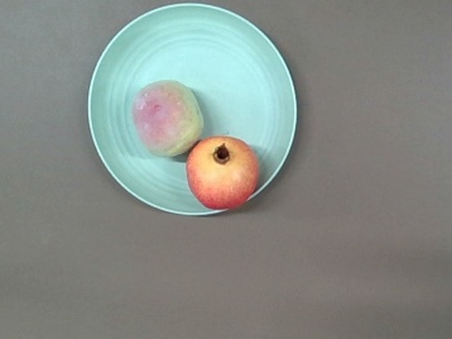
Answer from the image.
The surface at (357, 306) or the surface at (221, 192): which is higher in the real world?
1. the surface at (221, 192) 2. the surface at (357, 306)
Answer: 1.
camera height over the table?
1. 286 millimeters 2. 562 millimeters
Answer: 2.
